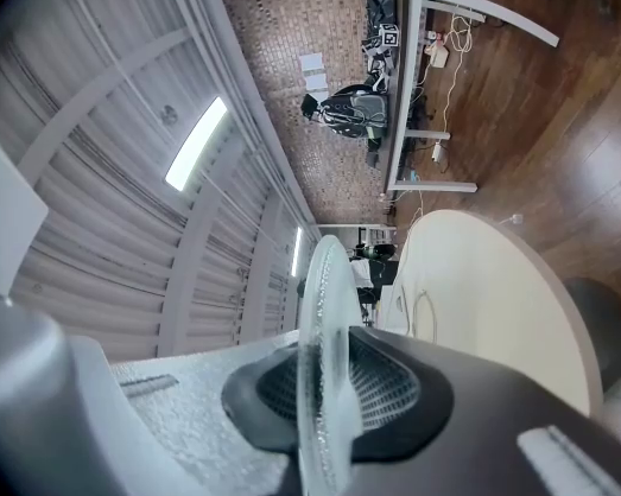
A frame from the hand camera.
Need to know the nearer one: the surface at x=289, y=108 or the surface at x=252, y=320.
surface at x=289, y=108
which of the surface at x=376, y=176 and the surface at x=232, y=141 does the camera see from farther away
surface at x=376, y=176
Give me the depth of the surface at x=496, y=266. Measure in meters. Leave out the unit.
0.13
